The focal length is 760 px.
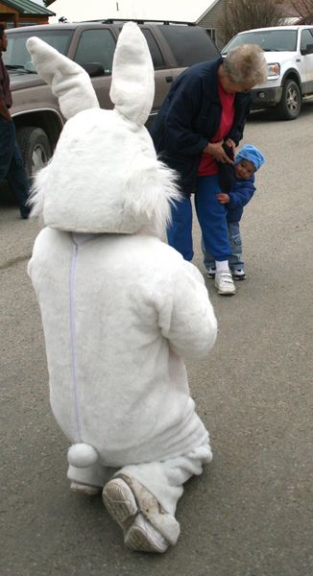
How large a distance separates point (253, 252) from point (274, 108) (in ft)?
28.6

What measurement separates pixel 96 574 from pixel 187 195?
118 inches

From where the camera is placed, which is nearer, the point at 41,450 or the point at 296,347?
the point at 41,450

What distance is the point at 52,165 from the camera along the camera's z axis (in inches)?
101

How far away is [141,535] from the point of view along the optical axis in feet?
8.29

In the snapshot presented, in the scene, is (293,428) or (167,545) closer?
(167,545)

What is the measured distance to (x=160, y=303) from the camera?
2453mm

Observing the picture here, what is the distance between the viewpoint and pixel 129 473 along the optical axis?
2.59m

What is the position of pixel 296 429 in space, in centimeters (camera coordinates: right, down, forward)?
(64, 65, 345)

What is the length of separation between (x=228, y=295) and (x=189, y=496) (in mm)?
2544

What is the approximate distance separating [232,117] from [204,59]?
6.87 metres

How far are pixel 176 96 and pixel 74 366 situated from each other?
2718 mm

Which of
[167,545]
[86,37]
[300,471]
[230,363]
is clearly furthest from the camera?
[86,37]

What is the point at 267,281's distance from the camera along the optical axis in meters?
5.62

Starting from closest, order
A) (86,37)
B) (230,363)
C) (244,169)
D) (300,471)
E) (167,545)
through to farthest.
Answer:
1. (167,545)
2. (300,471)
3. (230,363)
4. (244,169)
5. (86,37)

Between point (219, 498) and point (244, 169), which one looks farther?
point (244, 169)

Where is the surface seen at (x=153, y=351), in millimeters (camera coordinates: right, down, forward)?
(-12, 220, 2604)

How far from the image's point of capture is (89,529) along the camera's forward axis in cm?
281

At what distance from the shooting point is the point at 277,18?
27984mm

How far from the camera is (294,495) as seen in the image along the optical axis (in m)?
2.95

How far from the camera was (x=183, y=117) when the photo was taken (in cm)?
482

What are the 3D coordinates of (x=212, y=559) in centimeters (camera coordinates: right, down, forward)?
(19, 94, 262)

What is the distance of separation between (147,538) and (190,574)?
0.19 m
